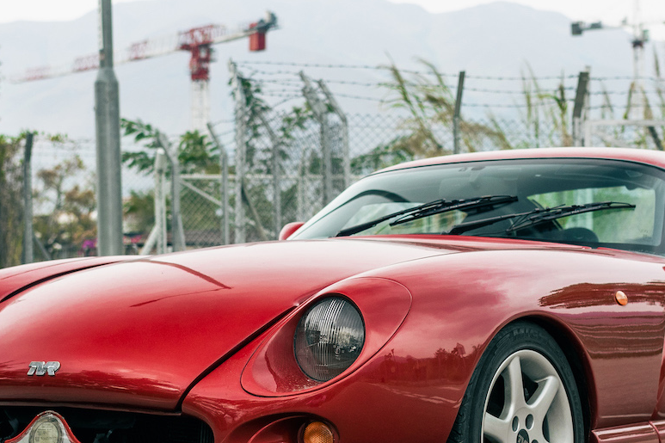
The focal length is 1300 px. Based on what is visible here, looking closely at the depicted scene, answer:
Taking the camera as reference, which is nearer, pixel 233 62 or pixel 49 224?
pixel 233 62

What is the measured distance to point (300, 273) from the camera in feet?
11.0

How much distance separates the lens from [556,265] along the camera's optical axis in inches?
143

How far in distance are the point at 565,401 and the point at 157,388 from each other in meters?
1.15

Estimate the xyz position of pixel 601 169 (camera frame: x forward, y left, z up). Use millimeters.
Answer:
(4447, -926, 181)

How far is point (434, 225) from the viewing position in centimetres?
438

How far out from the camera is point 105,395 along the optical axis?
3.10 m

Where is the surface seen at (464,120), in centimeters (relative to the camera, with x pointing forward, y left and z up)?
(1154, -117, 89)

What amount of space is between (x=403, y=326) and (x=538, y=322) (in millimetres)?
540

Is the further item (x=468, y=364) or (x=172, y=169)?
(x=172, y=169)

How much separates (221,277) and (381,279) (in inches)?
19.0

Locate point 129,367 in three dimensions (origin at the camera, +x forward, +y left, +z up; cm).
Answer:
(312, 49, -35)

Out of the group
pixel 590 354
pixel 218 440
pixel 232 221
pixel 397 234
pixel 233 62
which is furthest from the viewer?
pixel 232 221

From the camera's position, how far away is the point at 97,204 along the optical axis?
39.6ft

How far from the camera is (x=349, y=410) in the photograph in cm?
302

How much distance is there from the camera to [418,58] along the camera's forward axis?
12312 mm

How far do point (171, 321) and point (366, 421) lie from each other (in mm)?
564

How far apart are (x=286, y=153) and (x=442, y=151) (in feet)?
5.37

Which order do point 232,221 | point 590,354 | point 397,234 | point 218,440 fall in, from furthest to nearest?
point 232,221
point 397,234
point 590,354
point 218,440

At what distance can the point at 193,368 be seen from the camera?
3.09 m

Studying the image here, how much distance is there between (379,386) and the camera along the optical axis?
3.04 metres

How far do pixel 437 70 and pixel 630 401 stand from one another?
8.59 meters

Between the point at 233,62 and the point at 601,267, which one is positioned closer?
the point at 601,267
